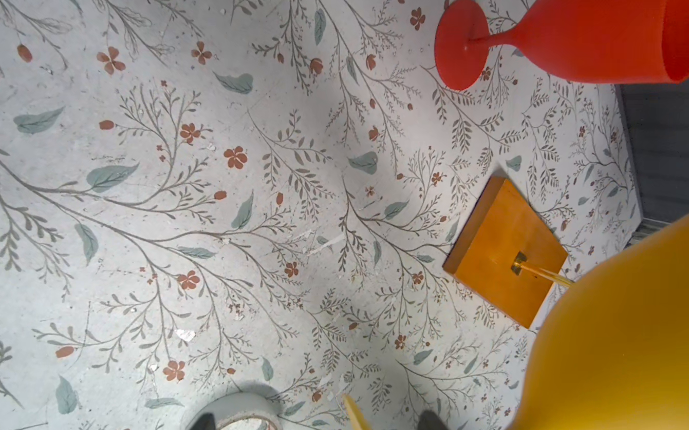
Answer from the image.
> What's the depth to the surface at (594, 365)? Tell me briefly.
The surface at (594, 365) lies at roughly 118 mm from the camera.
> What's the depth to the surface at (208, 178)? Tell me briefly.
The surface at (208, 178) lies at roughly 250 mm from the camera.
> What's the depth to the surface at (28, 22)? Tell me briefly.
The surface at (28, 22) lies at roughly 181 mm from the camera.
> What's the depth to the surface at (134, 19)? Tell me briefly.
The surface at (134, 19) lies at roughly 207 mm from the camera.
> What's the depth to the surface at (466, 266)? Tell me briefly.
The surface at (466, 266) lies at roughly 413 mm from the camera.
